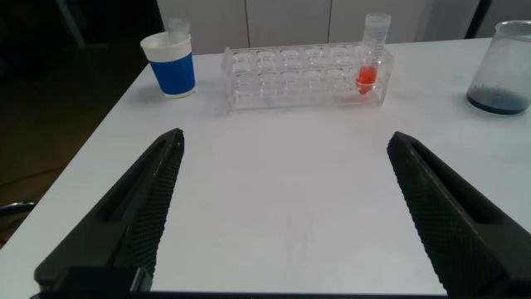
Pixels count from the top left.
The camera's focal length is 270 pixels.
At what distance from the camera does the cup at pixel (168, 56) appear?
Approx. 40.6 cm
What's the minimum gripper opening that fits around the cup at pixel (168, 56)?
Approx. 6.3 cm
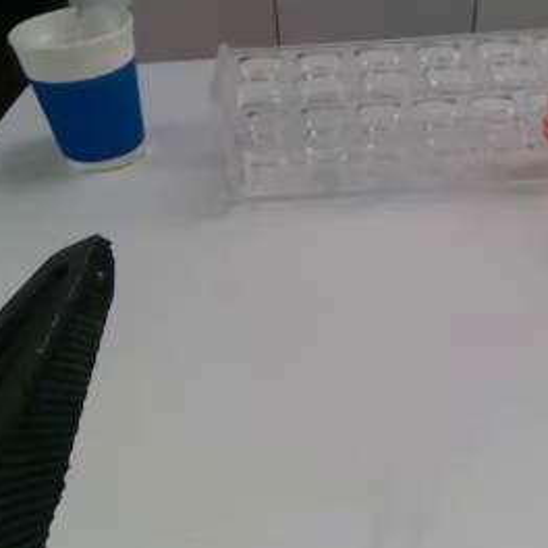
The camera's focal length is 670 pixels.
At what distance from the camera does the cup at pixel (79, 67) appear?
Approx. 40.9 cm
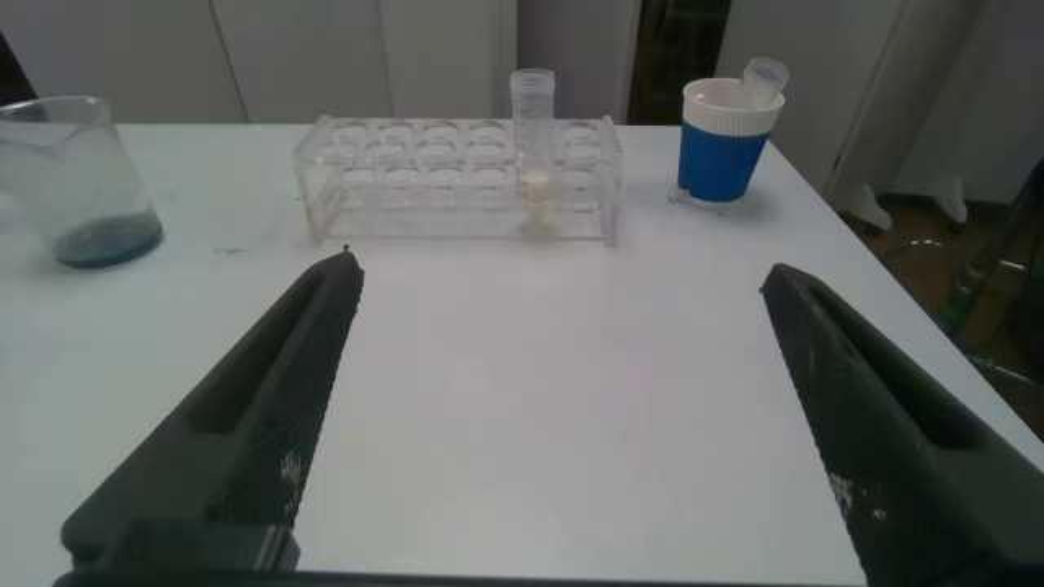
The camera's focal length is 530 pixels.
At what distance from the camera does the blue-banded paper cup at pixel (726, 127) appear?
Approx. 40.6 cm
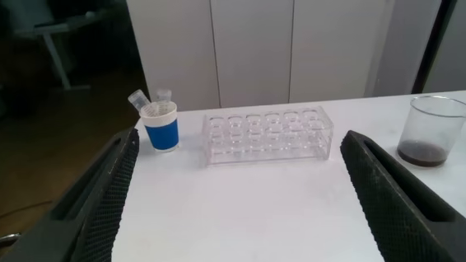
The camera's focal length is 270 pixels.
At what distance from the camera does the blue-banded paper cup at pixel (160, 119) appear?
Approx. 52.4 cm
